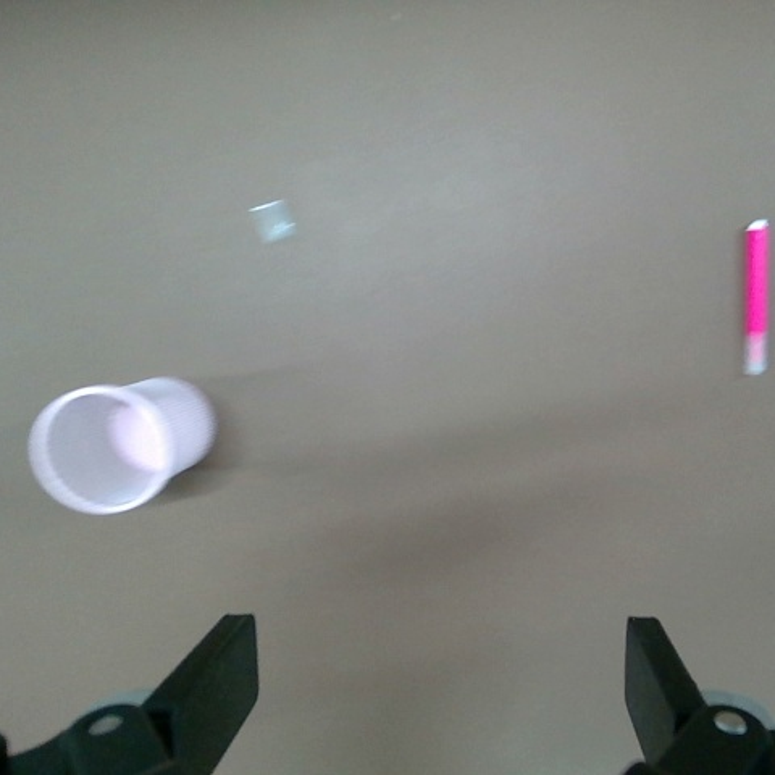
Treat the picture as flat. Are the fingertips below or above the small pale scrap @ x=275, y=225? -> below
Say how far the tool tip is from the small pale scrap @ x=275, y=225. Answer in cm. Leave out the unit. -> 43.4
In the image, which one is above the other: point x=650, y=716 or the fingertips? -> the fingertips
